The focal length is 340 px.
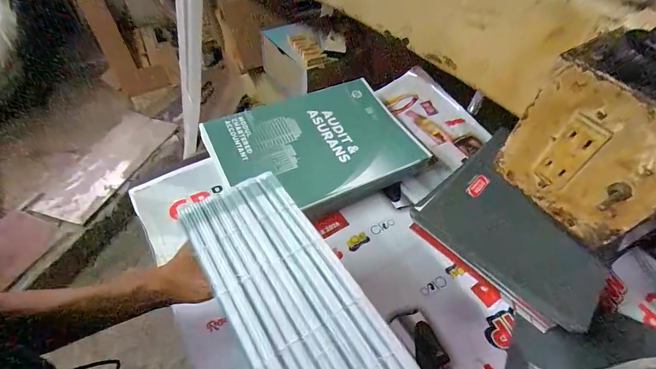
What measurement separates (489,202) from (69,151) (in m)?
1.692

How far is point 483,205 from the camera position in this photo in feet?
1.617

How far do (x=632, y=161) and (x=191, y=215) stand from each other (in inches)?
13.07

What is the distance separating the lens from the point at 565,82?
262 millimetres

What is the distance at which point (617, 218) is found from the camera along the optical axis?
0.272 m

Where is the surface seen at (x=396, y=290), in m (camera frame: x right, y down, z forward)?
(0.093, 0.143, 0.458)

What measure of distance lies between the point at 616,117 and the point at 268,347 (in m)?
0.290

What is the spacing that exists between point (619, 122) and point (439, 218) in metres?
0.273

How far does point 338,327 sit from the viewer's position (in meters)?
0.215

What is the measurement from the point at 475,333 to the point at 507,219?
0.165 m

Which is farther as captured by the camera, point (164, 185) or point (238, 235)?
point (164, 185)

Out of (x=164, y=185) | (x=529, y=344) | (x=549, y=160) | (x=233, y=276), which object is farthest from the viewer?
(x=164, y=185)

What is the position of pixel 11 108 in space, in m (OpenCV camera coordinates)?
(-1.449, -0.349, 1.544)

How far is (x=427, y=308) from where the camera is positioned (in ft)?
1.459

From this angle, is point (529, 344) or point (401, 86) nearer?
point (529, 344)

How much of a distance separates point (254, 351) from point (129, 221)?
1314 millimetres

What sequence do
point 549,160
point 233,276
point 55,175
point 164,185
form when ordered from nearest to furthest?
point 233,276 < point 549,160 < point 164,185 < point 55,175

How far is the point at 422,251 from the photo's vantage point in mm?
494

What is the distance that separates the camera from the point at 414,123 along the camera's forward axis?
0.658 m

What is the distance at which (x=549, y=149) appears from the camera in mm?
296

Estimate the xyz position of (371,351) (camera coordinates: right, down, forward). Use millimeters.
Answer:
(27, 102, 207)

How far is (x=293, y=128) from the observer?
0.558 metres

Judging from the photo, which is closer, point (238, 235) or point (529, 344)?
point (238, 235)
